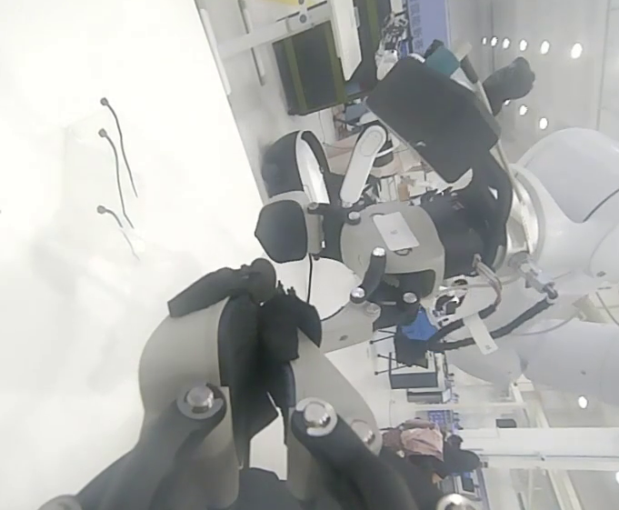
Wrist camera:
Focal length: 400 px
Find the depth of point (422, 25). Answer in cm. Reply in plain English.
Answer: The depth of point (422, 25) is 589.9 centimeters.
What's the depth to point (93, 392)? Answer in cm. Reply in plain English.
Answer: Point (93, 392) is at a depth of 27.9 centimeters.
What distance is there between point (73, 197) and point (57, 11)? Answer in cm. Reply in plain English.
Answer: Measured in 3D, the distance from point (73, 197) to point (57, 11) is 15.4 centimeters.
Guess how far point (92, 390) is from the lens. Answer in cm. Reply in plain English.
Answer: From where the picture was taken, point (92, 390) is about 27.8 centimeters away.
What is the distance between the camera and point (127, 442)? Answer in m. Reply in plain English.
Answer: The depth of point (127, 442) is 0.300 meters.
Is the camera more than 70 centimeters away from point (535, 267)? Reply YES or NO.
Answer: NO
